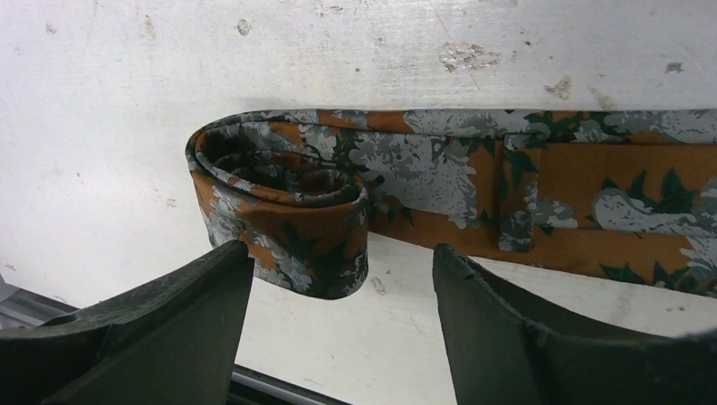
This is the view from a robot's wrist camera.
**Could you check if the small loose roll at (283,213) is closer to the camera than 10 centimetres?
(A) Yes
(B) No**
(B)

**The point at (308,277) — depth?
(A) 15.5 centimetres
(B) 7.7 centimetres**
(A)

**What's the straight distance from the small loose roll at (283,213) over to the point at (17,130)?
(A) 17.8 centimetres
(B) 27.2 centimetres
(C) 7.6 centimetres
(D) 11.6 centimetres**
(B)

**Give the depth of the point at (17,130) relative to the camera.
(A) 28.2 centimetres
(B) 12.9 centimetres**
(A)

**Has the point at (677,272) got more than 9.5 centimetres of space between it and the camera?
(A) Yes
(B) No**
(A)

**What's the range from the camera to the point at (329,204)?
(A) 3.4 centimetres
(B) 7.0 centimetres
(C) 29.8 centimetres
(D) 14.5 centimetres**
(D)

